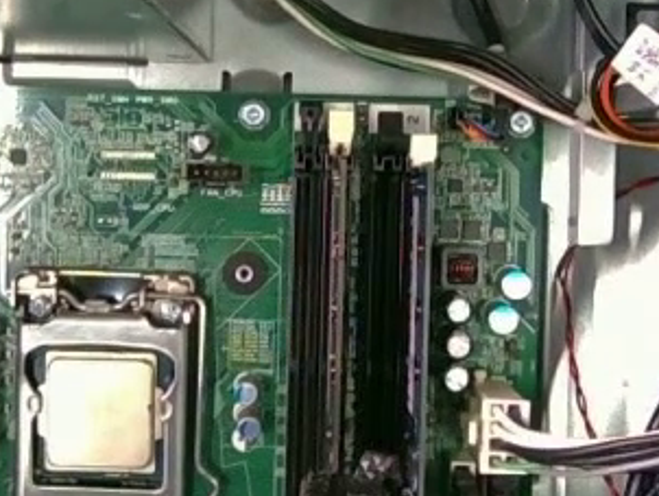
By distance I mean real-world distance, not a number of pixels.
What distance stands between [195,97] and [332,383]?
0.086 meters

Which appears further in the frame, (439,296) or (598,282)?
(598,282)

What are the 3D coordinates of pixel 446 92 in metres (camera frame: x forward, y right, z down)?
(0.240, 0.032, -0.043)

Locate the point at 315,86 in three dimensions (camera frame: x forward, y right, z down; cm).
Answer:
(24.4, -0.4, -4.6)

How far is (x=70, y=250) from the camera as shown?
0.238 metres

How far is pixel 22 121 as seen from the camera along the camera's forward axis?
0.235 meters

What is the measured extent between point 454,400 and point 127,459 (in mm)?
90

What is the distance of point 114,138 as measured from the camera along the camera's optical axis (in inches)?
9.27

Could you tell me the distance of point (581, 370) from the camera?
0.256 meters

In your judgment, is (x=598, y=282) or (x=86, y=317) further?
(x=598, y=282)

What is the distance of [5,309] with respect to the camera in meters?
0.238

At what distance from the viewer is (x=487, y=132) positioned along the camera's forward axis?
8.89 inches

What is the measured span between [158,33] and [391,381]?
109 mm

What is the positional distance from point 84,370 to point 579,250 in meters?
0.143

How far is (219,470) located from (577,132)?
0.137 m

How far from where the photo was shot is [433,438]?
243 millimetres

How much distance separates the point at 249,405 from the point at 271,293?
0.031 m

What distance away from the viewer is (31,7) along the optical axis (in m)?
0.161

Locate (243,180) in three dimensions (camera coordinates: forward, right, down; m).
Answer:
(0.234, -0.024, -0.019)

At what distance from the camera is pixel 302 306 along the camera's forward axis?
23.6 centimetres
